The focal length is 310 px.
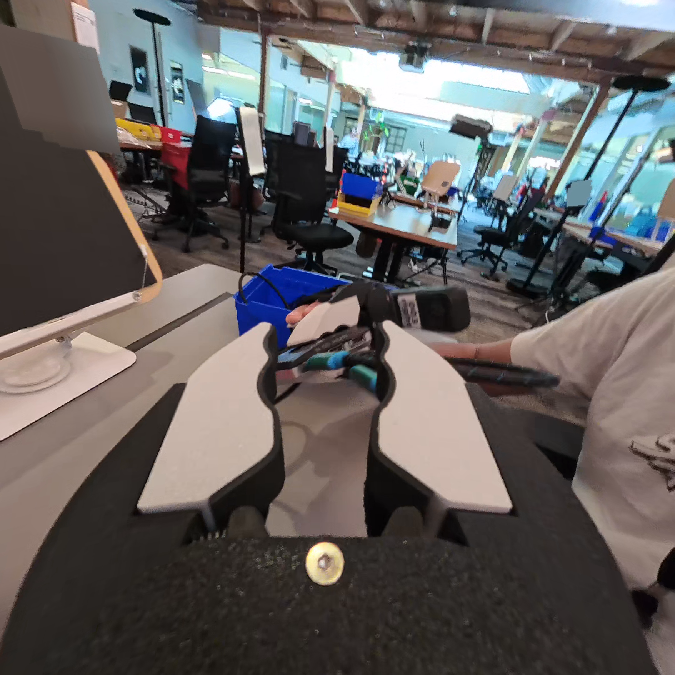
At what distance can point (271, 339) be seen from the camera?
11.6 cm

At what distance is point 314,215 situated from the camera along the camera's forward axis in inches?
99.98

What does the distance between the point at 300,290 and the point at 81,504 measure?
2.327 feet

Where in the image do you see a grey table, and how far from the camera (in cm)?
[184,299], 71.5 cm

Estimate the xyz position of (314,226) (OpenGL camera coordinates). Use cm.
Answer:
(-18.9, 88.7, -250.0)

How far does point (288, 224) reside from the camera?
2477mm

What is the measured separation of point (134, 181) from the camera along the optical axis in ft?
15.012

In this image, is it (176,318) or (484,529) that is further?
(176,318)

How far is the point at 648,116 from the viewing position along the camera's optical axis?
15.830 ft

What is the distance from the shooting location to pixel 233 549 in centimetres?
4.9

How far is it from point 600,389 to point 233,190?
4.906 m

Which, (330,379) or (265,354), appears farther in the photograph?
(330,379)

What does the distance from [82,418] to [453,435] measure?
50.0 cm

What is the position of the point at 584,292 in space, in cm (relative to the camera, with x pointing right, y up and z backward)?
(257.9, 47.1, -333.2)

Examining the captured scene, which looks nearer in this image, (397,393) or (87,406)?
(397,393)

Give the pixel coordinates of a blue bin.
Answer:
[268, 299]

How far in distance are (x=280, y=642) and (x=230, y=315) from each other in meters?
0.696

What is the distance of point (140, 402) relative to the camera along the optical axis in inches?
17.45

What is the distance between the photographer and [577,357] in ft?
1.353
